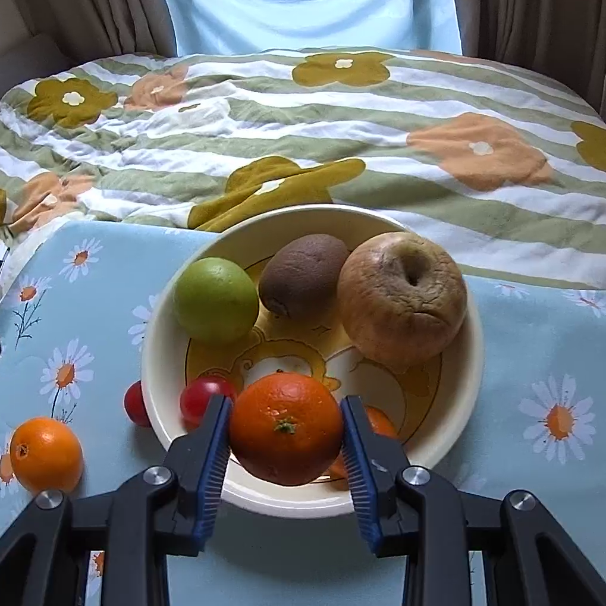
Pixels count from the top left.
If the gripper were lined up over the orange located at (44,446) but meant to reach the green fruit located at (216,298), which way should it shift in the image, left or right?
Right
To carry the orange located at (44,446) over to the red tomato located at (193,401), should the arm head toward the left side of the frame?
No
